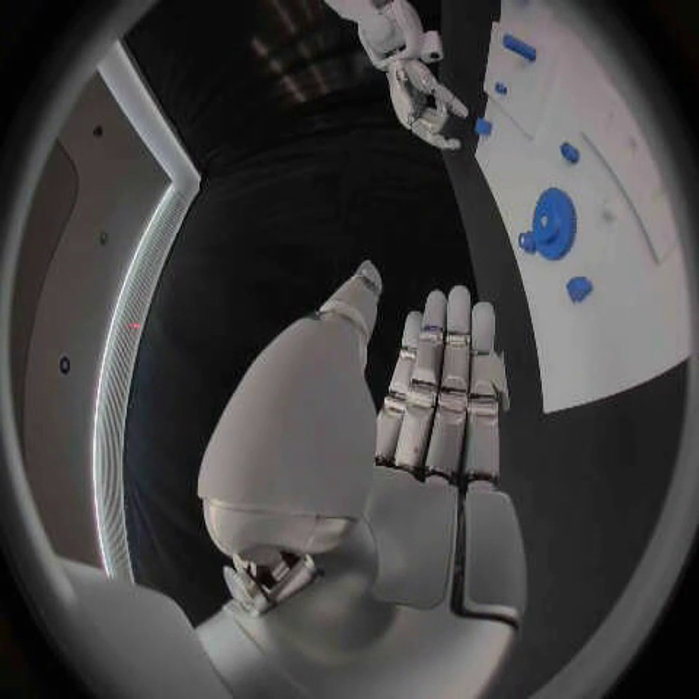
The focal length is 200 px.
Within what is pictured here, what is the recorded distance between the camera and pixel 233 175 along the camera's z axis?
1.127 m

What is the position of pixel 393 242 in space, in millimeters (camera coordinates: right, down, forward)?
(161, -339, 733)

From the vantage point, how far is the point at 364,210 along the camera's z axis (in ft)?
2.614

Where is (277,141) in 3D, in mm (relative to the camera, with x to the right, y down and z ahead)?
(-527, -1165, 1043)

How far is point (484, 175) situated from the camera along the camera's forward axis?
26.9 cm

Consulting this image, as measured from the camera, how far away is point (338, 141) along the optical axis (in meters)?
0.983

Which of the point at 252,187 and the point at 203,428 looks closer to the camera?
the point at 203,428

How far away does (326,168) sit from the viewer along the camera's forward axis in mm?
918

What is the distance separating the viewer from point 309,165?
952 millimetres

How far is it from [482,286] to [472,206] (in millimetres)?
153

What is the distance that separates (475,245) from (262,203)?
3.512 ft

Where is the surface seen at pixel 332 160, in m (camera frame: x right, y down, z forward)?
(-0.113, -0.853, 0.929)

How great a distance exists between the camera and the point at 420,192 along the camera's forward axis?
78.4 cm

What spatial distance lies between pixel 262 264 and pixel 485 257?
83.5 cm

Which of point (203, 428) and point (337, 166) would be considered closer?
point (203, 428)

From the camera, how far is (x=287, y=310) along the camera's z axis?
72.3 centimetres

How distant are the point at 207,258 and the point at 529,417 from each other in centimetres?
137.3

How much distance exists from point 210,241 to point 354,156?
93.7 centimetres

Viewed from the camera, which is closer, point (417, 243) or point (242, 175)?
point (417, 243)

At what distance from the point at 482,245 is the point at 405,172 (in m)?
0.746

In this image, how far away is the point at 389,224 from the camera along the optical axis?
758 mm
